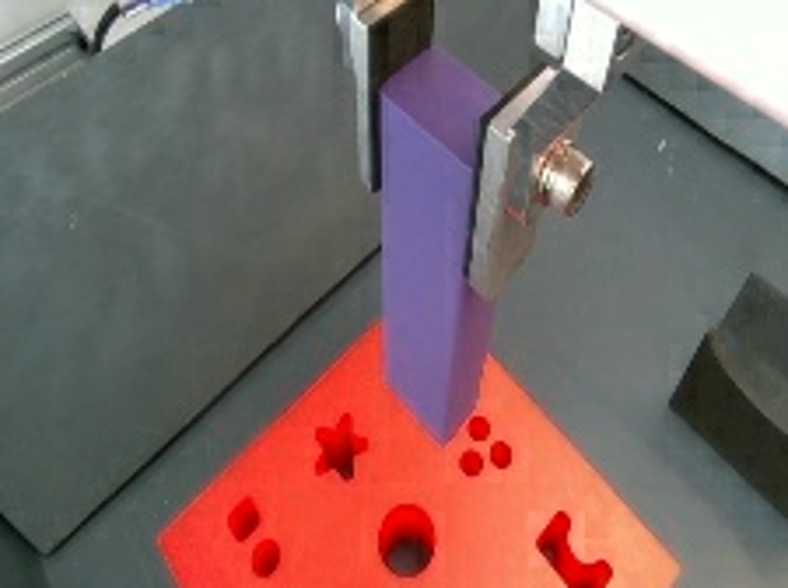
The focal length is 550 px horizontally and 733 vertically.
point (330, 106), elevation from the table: 8.3 cm
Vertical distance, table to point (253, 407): 0.0 cm
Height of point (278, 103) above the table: 10.1 cm
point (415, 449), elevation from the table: 5.0 cm
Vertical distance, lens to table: 38.2 cm
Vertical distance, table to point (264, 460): 5.0 cm
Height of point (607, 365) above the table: 0.0 cm
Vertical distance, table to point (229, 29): 14.4 cm
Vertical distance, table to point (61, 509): 1.8 cm
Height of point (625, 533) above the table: 5.0 cm
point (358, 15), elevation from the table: 30.9 cm
